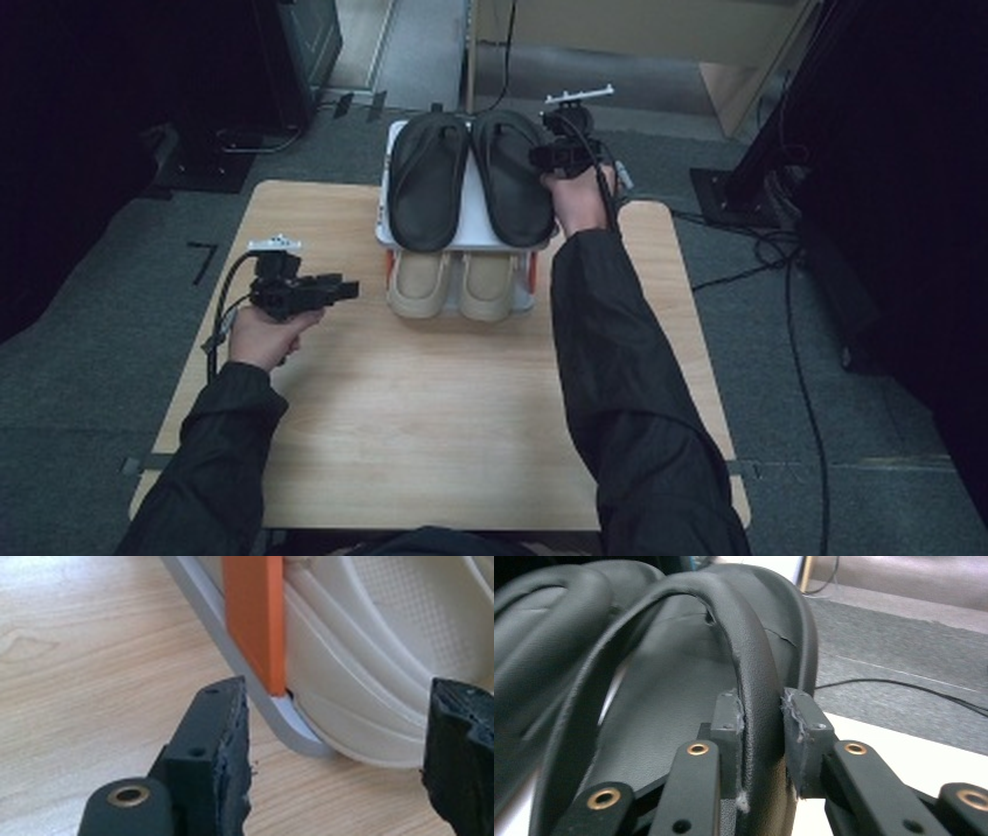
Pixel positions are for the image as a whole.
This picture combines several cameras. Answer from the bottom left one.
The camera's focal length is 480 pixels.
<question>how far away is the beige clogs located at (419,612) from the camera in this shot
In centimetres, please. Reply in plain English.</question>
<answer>Approximately 20.7 centimetres.</answer>
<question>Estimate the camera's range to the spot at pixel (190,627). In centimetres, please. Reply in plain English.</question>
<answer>The spot at pixel (190,627) sits about 22.2 centimetres away.</answer>
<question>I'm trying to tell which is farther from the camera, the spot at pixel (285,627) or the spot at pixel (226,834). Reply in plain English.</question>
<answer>Probably the spot at pixel (285,627).</answer>
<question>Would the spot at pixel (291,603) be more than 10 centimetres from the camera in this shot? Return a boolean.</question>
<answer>True</answer>
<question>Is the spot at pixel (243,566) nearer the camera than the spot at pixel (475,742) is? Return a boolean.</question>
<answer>False</answer>
